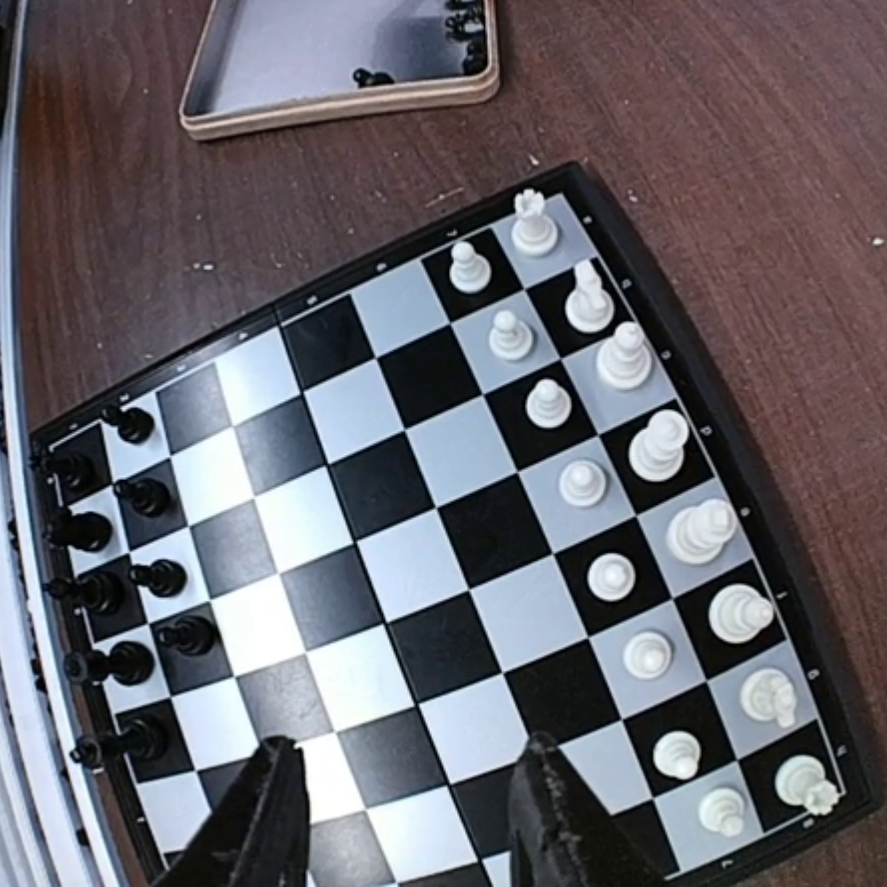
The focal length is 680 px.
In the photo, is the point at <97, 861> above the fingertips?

No.

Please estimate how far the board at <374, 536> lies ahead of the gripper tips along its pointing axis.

140mm.

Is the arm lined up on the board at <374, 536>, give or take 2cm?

No.

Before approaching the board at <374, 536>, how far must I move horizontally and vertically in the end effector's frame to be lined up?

Left: 10mm; down: 54mm.

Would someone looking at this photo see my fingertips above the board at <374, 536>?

No.

